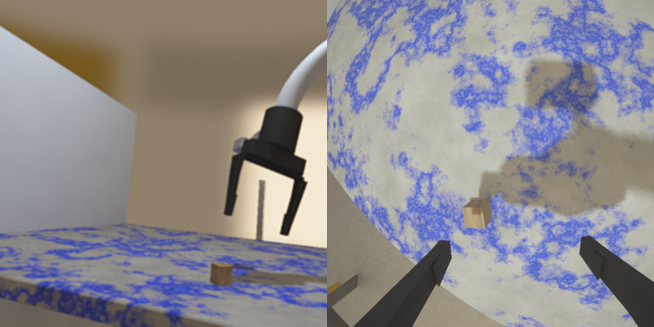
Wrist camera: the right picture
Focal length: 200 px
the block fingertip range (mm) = 88
